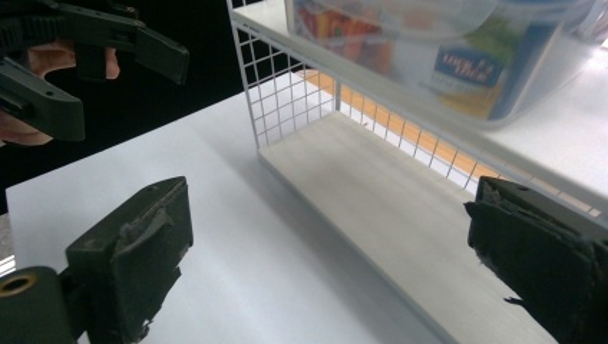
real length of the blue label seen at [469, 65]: 3.0 centimeters
